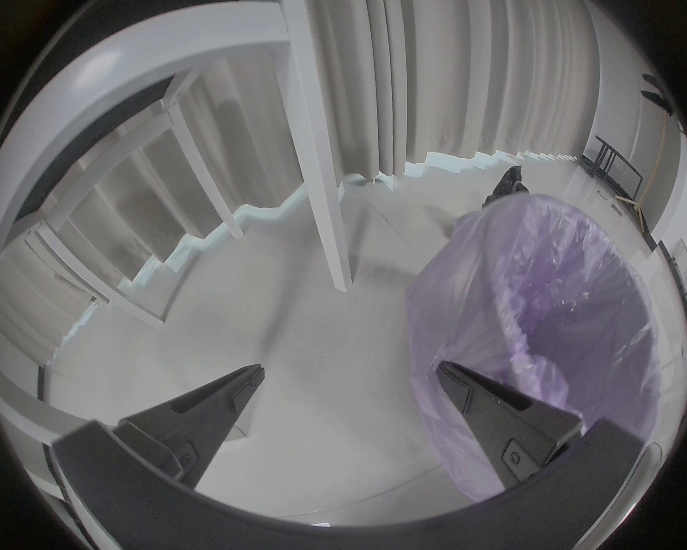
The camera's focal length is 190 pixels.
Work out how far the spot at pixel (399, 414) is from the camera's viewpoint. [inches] 9.0 in
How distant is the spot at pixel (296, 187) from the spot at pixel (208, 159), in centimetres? 28.7 cm
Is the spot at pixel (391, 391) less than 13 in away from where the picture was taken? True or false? True
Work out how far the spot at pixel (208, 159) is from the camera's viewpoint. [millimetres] 404 mm
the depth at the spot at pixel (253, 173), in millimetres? 432 mm
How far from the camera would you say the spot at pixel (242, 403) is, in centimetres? 7.2 cm
